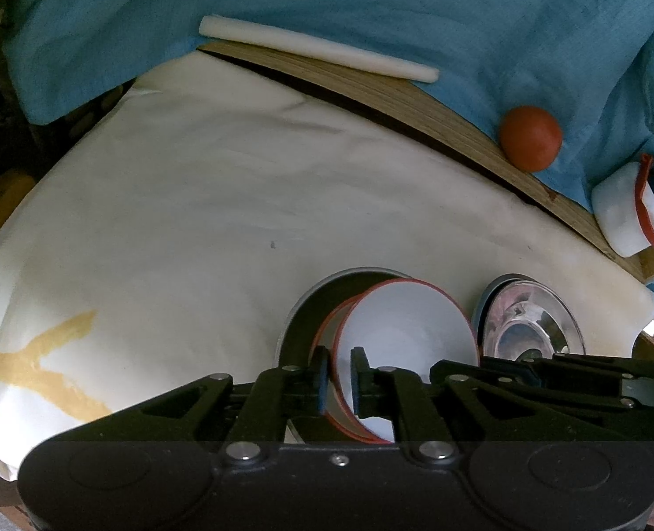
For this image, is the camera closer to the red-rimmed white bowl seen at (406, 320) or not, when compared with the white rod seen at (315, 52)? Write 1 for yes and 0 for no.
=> 1
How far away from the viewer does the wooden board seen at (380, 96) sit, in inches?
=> 10.1 inches
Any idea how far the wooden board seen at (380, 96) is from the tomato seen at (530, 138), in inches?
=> 5.9 inches
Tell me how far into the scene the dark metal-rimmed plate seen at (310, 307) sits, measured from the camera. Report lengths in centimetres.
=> 17.4 centimetres
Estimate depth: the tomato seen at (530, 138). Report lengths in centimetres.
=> 25.4 centimetres
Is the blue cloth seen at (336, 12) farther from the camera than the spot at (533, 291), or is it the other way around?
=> The spot at (533, 291)
